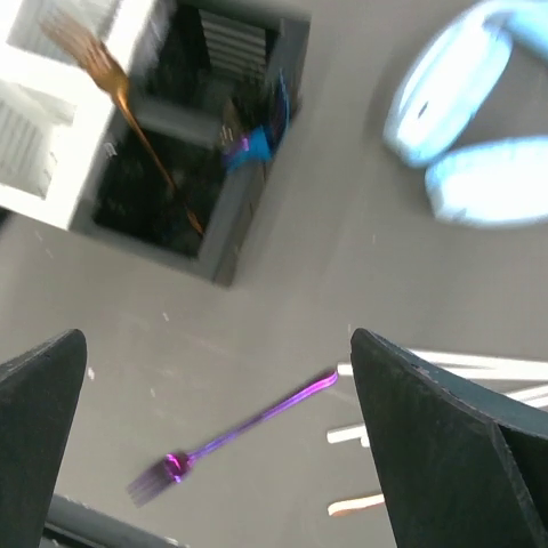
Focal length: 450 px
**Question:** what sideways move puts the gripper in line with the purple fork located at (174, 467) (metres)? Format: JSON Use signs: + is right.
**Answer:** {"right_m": -0.046}

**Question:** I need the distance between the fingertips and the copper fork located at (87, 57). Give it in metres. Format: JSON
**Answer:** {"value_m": 0.203}

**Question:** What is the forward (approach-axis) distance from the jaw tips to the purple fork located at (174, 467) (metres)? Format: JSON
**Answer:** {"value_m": 0.050}

